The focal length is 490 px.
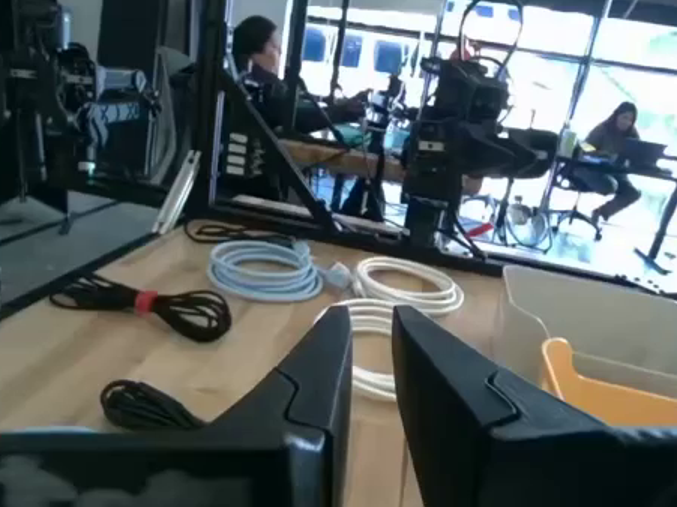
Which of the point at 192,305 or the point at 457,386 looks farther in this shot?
the point at 192,305

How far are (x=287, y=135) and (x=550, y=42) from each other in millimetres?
3050

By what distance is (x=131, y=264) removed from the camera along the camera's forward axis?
0.580 m

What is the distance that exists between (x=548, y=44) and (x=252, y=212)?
13.116ft

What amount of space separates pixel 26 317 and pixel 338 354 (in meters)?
0.458

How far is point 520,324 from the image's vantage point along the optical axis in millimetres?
473

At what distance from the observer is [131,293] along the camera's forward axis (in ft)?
1.558

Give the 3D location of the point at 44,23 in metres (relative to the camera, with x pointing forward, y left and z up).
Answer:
(0.711, 0.438, 0.343)

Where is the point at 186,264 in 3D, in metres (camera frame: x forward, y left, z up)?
(0.606, 0.190, -0.014)

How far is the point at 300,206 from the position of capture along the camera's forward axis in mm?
911

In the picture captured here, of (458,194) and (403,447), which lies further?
(458,194)

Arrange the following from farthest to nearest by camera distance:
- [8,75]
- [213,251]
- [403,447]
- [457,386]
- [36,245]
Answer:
1. [36,245]
2. [8,75]
3. [213,251]
4. [403,447]
5. [457,386]

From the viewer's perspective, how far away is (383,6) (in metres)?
3.808

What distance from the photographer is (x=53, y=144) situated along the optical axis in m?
0.777

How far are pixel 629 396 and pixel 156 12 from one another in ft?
11.029

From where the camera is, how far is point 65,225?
289.0 centimetres

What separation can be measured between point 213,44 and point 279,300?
1.377ft

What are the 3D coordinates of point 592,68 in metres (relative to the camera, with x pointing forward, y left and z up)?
(3.938, -2.062, 1.507)

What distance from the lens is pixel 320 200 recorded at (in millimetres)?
766

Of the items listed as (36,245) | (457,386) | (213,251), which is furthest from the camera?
(36,245)

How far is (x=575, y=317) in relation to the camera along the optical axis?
1.778 ft

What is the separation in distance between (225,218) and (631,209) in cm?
427.4

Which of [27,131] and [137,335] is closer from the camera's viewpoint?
[137,335]
